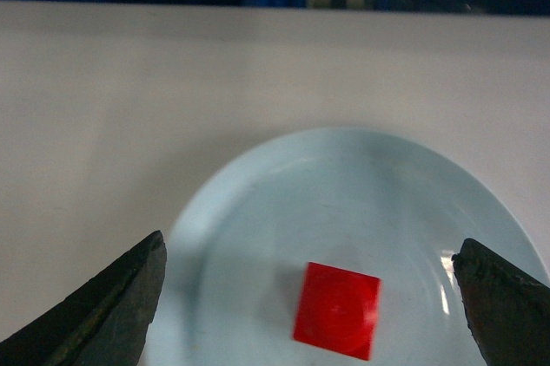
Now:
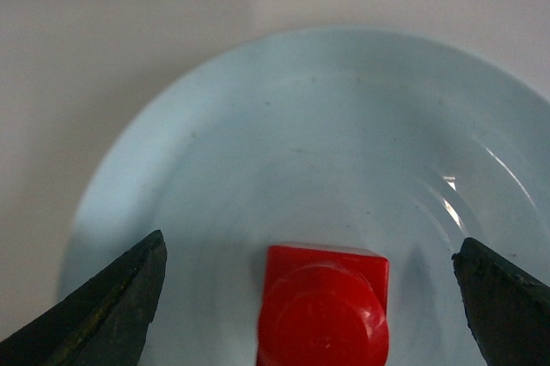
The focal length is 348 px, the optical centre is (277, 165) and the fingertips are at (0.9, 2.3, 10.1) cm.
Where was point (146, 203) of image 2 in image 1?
[214, 228]
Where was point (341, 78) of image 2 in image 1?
[361, 160]
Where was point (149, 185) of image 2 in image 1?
[218, 216]
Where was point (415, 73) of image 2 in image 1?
[411, 164]
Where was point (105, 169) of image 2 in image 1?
[194, 201]
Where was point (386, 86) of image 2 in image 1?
[391, 170]
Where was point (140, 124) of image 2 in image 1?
[221, 174]
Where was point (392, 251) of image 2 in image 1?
[384, 283]
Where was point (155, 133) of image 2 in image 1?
[229, 181]
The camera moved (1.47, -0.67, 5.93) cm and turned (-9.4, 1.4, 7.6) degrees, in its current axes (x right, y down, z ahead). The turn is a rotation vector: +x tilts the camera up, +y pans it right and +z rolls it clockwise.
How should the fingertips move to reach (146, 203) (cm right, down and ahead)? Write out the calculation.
Same point in image 1: (214, 228)
Lens distortion: small
Without the rotation = (214, 228) rotated by (9.4, -1.4, -7.6) degrees = (211, 179)
Disparity in x = 211 − 146 = 65 px
Pixels from centre = 211 − 277 = -66 px
Depth = (focal length × move right − pixels from centre × move ahead) ÷ disparity = (348 × 1.47 − (-66) × 5.93) ÷ 65 = (511.56 − (-391.38)) ÷ 65 = 902.94 ÷ 65 = 13.9 cm
Right of the camera = (x − centre x) × depth ÷ focal length = (146 − 277) × 13.9 ÷ 348 = -5.2 cm
Down from the camera = (y − centre y) × depth ÷ focal length = (203 − 165) × 13.9 ÷ 348 = 1.5 cm
Offset = (right, down, depth) − fingertips = (-5.2, 1.5, 13.9) − (0.9, 2.3, 10.1) = (-6.1, -0.8, 3.8) cm
Between the fingers? no
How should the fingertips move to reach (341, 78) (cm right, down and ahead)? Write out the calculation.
Same point in image 1: (361, 160)
Lens distortion: small
Without the rotation = (361, 160) rotated by (9.4, -1.4, -7.6) degrees = (348, 92)
Disparity in y = 92 − 78 = 14 px
Pixels from centre = 92 − 165 = -73 px
Depth = (focal length × move down − pixels from centre × move ahead) ÷ disparity = (348 × (-0.67) − (-73) × 5.93) ÷ 14 = (-233.16 − (-432.89)) ÷ 14 = 199.73 ÷ 14 = 14.3 cm
Right of the camera = (x − centre x) × depth ÷ focal length = (341 − 277) × 14.3 ÷ 348 = 2.6 cm
Down from the camera = (y − centre y) × depth ÷ focal length = (78 − 165) × 14.3 ÷ 348 = -3.6 cm
Offset = (right, down, depth) − fingertips = (2.6, -3.6, 14.3) − (0.9, 2.3, 10.1) = (1.7, -5.9, 4.2) cm
Between the fingers? no
